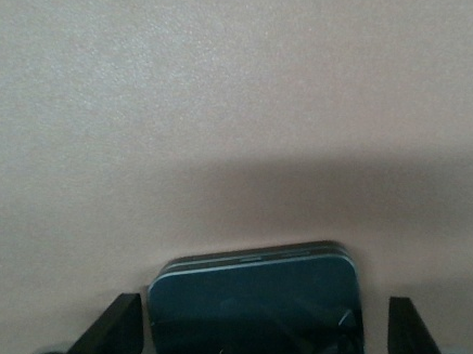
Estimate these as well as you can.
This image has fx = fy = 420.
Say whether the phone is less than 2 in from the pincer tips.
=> Yes
